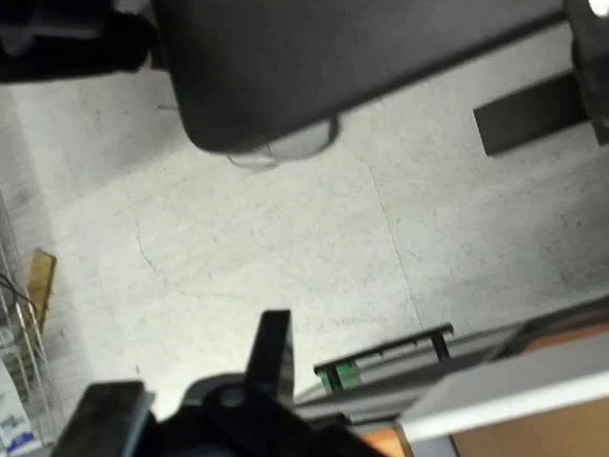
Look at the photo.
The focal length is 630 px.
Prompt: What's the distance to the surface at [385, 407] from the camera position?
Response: 70.3 centimeters

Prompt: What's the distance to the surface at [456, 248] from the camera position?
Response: 92.9 centimeters

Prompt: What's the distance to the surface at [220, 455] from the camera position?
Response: 10.4 centimeters

